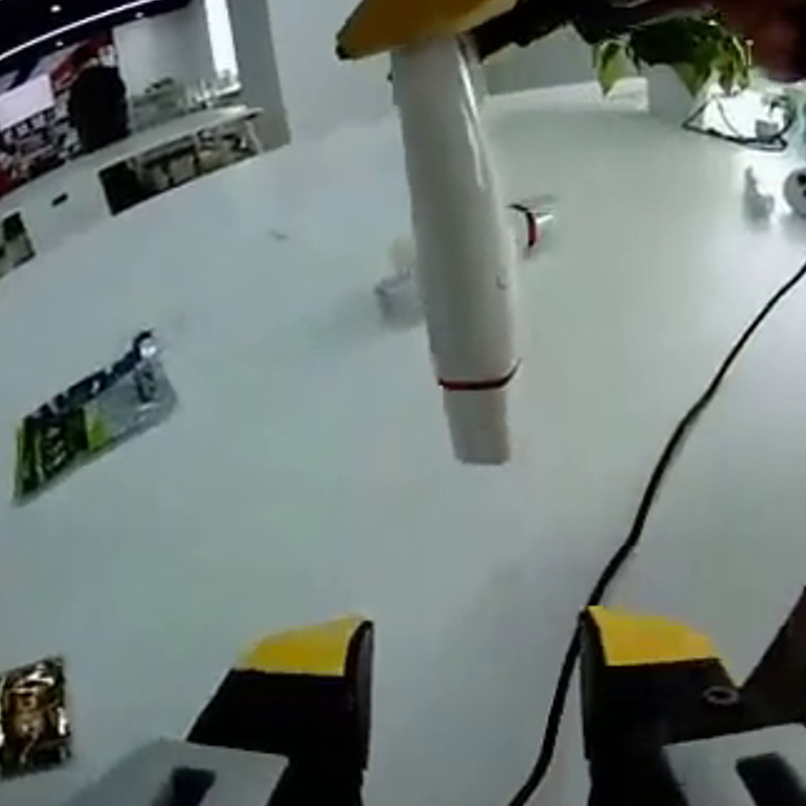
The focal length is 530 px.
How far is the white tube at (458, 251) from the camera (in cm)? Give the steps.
Physical span ≈ 2.8 cm
Opposite edges: (417, 257), (509, 246)
Span in pixels = √((509 - 417)² + (257 - 246)²) = 93 px
Depth = focal length × physical span / span in pixels = 530 × 2.8 / 93 = 16.0 cm
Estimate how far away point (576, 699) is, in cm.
17.6
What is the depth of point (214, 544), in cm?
24.9
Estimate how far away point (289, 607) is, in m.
0.219
